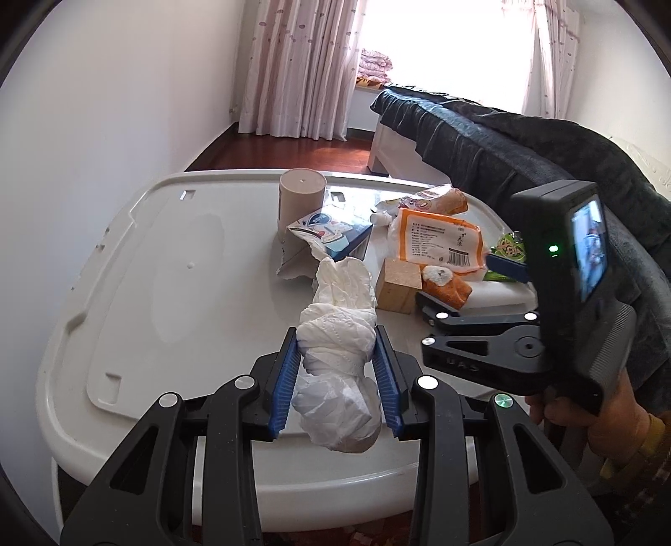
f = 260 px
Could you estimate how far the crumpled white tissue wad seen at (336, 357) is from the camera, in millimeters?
99 millimeters
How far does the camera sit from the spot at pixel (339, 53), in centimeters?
128.1 centimeters
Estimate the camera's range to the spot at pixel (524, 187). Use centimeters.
37.4 centimeters
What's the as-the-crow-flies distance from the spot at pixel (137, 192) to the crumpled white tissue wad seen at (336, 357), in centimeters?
40.5 centimeters
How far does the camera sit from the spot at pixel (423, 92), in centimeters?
82.6 centimeters
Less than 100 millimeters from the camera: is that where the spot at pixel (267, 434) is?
Yes
